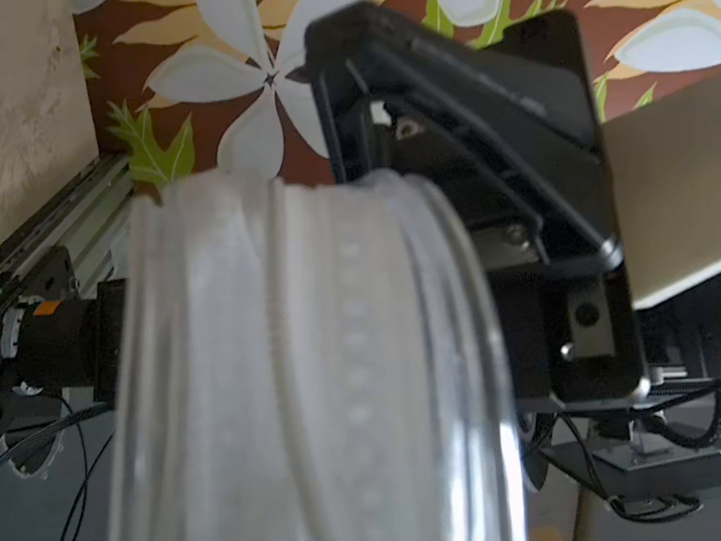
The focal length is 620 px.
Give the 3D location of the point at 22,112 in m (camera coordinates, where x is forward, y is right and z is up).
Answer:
(0.474, -0.279, 0.122)

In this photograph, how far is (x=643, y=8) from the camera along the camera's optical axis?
2.118 ft

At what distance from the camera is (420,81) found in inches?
4.61

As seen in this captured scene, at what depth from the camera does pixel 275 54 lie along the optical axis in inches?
25.76

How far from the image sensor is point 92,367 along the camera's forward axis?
0.43 m

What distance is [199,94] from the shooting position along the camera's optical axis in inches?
26.47

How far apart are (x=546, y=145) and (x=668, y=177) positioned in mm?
42

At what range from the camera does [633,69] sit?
0.67 metres

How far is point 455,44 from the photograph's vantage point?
12.6 centimetres

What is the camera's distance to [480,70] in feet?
0.43

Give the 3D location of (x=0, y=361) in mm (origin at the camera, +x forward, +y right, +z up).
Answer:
(426, -262, -61)

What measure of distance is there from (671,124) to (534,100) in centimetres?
4.6

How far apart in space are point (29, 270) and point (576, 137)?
0.46 meters

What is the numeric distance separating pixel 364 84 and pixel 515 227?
2.18 inches

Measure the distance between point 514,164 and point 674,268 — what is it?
5.5 cm

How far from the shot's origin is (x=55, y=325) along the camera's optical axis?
43.3 centimetres

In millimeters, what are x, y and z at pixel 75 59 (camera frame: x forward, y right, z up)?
(572, -282, 196)

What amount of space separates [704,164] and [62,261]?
0.50m
